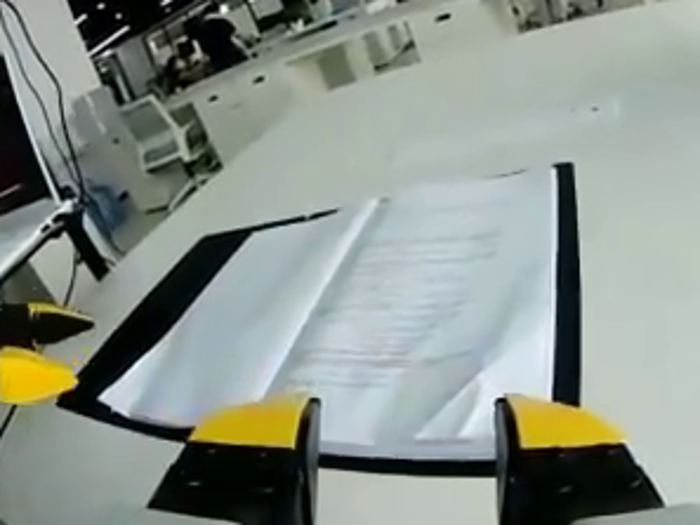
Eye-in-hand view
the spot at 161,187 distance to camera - 344.8 centimeters.
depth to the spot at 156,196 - 352.3 centimeters.
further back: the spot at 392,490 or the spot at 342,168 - The spot at 342,168.
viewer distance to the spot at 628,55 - 61.9 centimeters.
